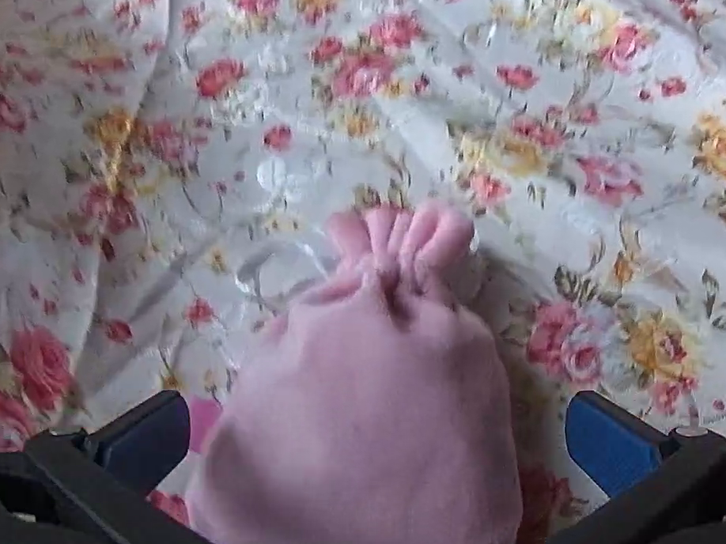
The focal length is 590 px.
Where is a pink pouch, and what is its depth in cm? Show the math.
Location: (364, 428)
Endpoints: (234, 384), (506, 377)
Apparent size = √((506 - 234)² + (384 - 377)²) = 272 px
True size ≈ 6.1 cm
Distance from the camera = focal length · true size / apparent size = 590 · 6.1 / 272 = 13.2 cm
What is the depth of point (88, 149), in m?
0.219
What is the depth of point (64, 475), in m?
0.070
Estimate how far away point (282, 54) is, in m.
0.261
